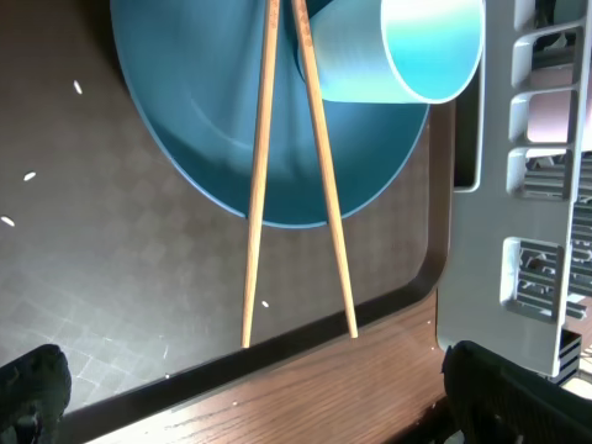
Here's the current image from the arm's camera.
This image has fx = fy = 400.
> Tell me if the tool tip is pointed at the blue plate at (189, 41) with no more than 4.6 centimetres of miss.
nope
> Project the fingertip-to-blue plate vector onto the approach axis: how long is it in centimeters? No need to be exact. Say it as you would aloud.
seventeen centimetres
